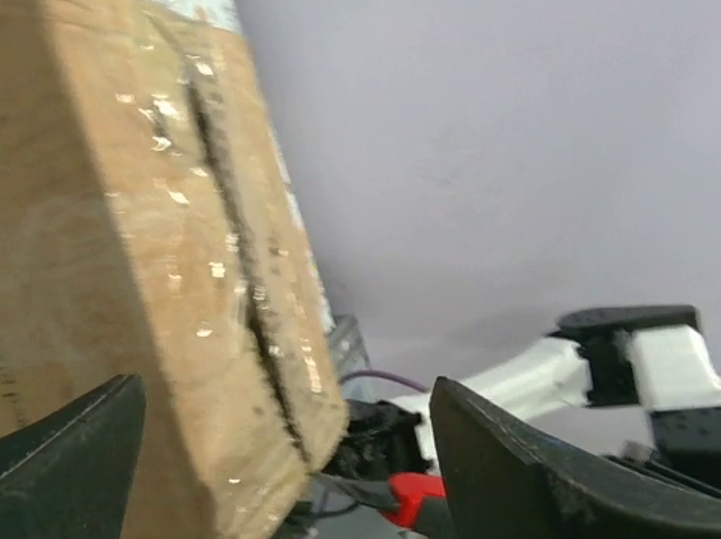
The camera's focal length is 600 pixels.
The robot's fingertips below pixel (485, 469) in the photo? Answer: no
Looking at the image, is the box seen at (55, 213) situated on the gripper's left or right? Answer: left
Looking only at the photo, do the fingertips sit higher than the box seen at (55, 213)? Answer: no
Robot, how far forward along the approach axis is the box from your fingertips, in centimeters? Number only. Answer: 4
